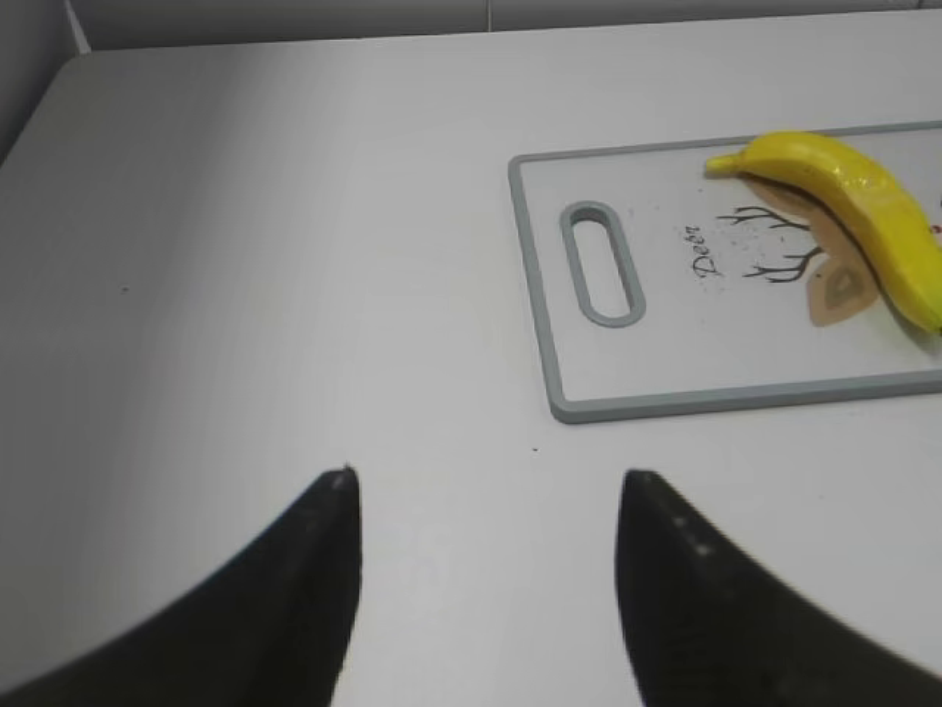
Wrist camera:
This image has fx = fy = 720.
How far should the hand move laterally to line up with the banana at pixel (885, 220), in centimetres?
right 23.9cm
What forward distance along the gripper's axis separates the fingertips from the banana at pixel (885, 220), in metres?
0.328m
